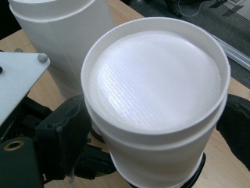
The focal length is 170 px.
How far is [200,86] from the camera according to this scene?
69 mm

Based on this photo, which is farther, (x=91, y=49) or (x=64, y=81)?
(x=64, y=81)

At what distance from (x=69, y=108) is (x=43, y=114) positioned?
82 millimetres

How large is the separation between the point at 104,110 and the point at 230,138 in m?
0.063

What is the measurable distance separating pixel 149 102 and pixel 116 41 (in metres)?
0.032

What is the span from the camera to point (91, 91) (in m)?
0.075

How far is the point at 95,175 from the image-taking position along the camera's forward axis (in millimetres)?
166

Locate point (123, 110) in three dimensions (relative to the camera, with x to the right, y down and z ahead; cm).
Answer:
(0.0, 0.7, 7.6)

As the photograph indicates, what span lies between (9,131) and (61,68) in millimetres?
58

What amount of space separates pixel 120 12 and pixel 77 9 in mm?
408

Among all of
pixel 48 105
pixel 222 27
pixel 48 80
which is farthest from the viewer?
pixel 222 27

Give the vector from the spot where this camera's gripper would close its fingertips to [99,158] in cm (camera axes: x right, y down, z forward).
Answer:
(-4.3, 5.4, 5.1)

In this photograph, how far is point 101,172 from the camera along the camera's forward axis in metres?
0.161

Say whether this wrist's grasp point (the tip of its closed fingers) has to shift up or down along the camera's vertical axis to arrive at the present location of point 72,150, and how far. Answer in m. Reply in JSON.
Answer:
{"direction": "down", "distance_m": 0.018}

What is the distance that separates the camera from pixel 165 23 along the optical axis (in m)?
0.090

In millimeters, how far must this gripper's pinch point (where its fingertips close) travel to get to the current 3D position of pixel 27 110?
104

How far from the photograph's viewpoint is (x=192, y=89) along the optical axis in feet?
0.251

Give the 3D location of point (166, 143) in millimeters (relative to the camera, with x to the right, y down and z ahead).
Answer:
(16, 19, 64)

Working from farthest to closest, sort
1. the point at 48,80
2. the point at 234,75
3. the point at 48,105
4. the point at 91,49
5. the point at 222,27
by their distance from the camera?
1. the point at 222,27
2. the point at 234,75
3. the point at 48,80
4. the point at 48,105
5. the point at 91,49

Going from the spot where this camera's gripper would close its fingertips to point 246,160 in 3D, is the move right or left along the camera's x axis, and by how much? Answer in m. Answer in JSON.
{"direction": "right", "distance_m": 0.034}

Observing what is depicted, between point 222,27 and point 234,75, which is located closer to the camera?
point 234,75

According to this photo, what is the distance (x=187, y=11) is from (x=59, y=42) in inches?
62.23

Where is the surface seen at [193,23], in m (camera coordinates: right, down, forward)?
(0.562, -0.583, 1.347)

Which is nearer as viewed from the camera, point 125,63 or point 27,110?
point 125,63

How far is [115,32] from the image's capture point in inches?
3.01

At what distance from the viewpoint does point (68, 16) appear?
0.108m

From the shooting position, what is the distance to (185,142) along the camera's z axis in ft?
0.201
